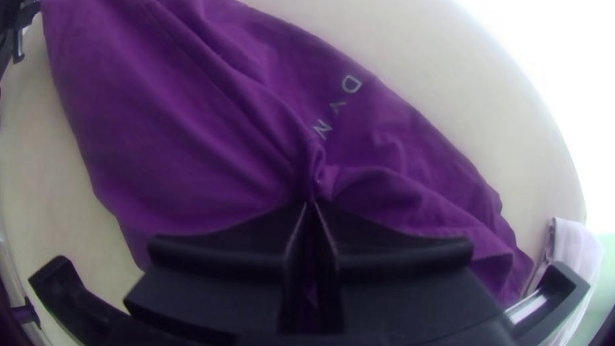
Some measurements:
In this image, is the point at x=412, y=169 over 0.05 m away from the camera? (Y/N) Y
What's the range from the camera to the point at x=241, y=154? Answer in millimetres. 109 mm
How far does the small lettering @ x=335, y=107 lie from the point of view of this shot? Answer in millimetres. 120 mm
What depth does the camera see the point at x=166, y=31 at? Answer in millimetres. 115 mm
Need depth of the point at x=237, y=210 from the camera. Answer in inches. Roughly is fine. 4 in
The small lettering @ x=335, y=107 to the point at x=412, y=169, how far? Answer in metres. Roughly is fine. 0.05 m
